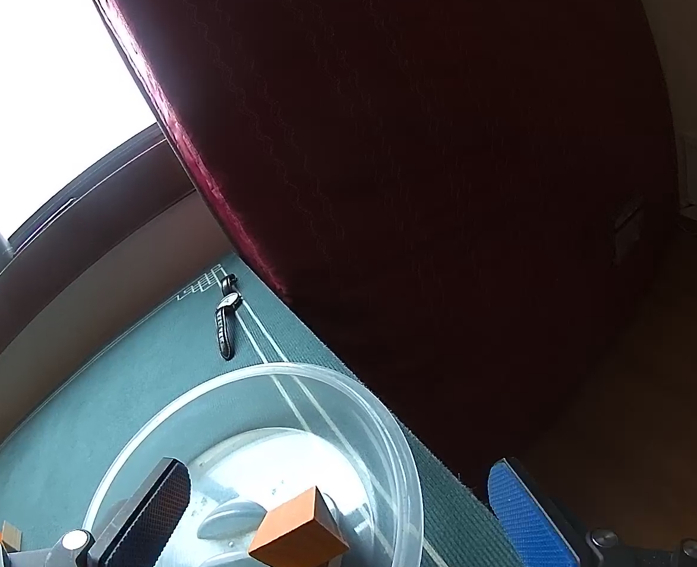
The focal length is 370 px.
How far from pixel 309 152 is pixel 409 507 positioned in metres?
0.368

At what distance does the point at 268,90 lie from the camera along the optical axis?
359 millimetres

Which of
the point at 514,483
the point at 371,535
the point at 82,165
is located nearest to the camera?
the point at 514,483

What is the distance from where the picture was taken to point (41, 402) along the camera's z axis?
466 mm

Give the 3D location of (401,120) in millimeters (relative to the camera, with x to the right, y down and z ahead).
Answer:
(66, -209, 429)

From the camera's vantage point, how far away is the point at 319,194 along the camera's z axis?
1.355 feet

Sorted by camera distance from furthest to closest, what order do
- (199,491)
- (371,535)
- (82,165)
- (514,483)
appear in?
1. (82,165)
2. (199,491)
3. (371,535)
4. (514,483)

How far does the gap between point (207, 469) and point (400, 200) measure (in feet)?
1.218

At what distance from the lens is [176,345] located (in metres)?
0.395

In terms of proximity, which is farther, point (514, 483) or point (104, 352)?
point (104, 352)

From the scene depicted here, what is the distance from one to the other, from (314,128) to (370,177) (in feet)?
0.294

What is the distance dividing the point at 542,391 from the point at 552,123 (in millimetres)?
569

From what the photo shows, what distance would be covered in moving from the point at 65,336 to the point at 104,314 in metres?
0.095

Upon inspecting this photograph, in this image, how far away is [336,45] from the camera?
0.371 metres

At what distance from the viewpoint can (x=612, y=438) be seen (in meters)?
0.616

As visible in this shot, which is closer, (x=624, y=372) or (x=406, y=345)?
(x=406, y=345)

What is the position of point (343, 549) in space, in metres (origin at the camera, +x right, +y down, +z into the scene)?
(-0.002, 0.109, 0.123)

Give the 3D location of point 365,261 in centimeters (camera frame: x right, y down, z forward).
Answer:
(2.1, -2.7, 45.5)

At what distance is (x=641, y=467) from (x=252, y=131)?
0.927m

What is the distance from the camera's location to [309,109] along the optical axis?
0.382 m

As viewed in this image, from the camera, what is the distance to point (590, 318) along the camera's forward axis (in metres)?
0.756

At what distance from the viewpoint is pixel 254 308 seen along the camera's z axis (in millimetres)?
386

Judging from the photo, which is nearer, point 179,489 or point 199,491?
point 179,489
